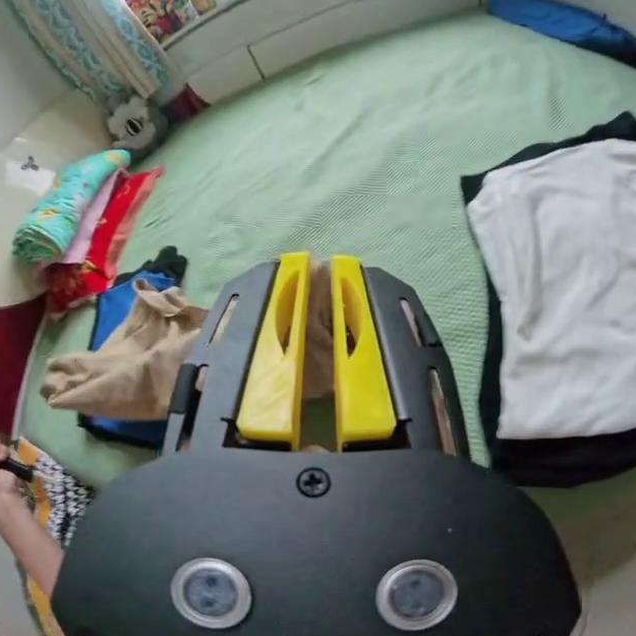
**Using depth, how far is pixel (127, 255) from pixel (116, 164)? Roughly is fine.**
0.49 m.

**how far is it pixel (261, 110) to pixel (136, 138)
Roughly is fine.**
0.85 m.

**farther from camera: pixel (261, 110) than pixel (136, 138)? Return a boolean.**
False

